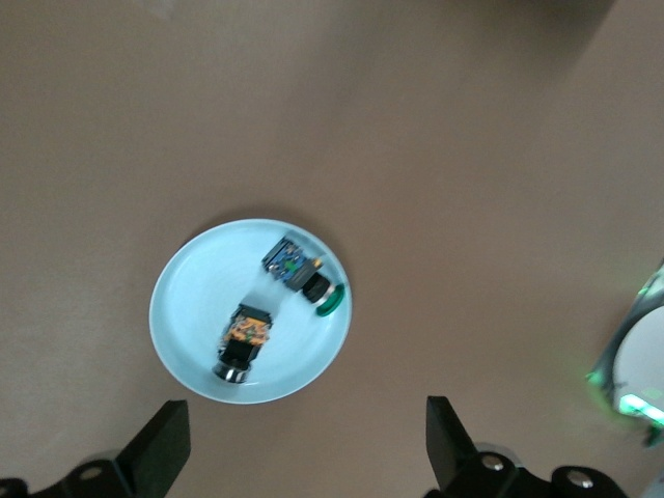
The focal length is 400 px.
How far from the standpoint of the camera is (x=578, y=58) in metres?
0.419

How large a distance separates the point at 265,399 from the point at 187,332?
10.3 centimetres

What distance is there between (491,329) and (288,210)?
28.1 centimetres

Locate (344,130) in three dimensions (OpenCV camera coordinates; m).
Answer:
(0.009, -0.115, 0.376)

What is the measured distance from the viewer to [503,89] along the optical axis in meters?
0.407

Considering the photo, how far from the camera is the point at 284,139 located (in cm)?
36.4

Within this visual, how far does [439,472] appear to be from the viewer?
130 millimetres

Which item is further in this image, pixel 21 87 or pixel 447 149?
pixel 447 149

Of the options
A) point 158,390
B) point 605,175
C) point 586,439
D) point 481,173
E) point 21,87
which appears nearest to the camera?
point 21,87

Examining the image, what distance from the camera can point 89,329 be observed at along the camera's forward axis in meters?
0.360

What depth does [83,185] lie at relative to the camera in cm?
33.1

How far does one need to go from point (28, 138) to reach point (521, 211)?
0.471 m

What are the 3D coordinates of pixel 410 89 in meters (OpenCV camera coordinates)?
(0.072, -0.156, 0.383)

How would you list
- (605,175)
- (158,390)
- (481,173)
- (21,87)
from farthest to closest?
(605,175) > (481,173) > (158,390) > (21,87)

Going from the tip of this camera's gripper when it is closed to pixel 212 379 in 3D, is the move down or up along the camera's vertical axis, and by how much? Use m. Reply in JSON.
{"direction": "down", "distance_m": 0.062}

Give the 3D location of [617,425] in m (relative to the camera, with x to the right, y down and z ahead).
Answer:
(0.408, 0.249, 0.576)

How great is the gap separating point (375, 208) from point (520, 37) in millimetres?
224

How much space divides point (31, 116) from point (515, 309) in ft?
1.679

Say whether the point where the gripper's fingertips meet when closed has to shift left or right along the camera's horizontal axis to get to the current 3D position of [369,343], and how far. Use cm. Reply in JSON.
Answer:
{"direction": "right", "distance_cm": 4.8}

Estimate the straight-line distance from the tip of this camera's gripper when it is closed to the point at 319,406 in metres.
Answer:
0.296

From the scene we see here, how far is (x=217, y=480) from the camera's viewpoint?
0.431m

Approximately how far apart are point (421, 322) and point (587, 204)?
0.793 ft

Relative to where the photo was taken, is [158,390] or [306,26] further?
[158,390]

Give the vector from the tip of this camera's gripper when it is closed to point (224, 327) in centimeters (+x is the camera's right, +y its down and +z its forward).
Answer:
(-9.7, 0.9, 22.6)

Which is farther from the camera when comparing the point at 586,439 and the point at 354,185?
the point at 586,439

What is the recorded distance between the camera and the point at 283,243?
1.208 ft

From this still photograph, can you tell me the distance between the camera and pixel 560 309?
497 mm
